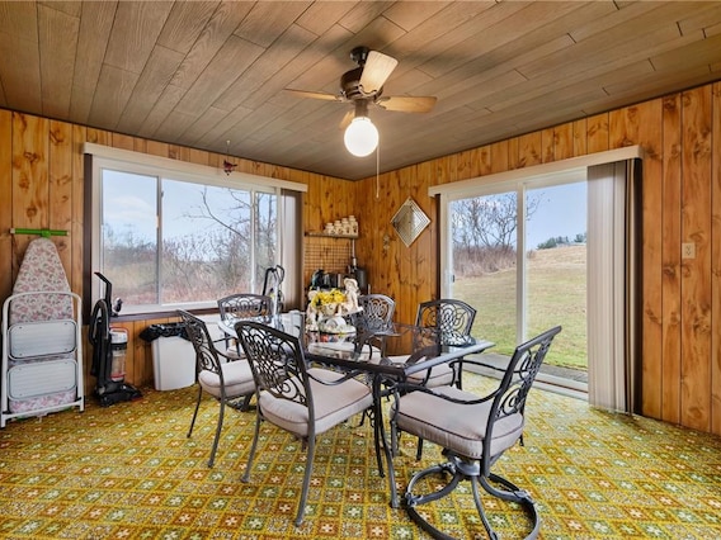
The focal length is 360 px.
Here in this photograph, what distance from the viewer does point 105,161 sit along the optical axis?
324 cm

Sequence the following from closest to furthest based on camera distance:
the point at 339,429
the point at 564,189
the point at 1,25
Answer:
the point at 1,25, the point at 339,429, the point at 564,189

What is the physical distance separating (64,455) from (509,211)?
422cm

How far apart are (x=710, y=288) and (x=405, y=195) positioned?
296 centimetres

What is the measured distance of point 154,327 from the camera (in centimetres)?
333

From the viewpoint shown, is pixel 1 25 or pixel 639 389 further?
pixel 639 389

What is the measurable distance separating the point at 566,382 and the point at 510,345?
0.57 metres

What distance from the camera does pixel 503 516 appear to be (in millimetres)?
1772

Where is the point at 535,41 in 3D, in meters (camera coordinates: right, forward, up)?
(0.96, 2.05, 1.27)

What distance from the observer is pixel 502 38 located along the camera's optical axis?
2.01m

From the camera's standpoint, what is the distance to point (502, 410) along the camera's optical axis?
5.35ft

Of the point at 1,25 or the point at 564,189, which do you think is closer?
the point at 1,25

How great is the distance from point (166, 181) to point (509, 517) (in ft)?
13.0

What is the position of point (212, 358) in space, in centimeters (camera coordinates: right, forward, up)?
(-94, 223, -56)

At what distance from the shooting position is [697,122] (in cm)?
270

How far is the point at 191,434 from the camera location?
2455 millimetres

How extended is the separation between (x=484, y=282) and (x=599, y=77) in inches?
84.0

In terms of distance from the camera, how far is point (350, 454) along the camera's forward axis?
7.55ft

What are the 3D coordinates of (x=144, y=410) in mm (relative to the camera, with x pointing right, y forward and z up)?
(-1787, 2869, -1153)

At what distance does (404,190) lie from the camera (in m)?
4.69

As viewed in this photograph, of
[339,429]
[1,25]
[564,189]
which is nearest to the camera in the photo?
[1,25]

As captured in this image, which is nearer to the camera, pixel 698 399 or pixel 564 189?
pixel 698 399

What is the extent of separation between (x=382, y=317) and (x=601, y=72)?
94.1 inches
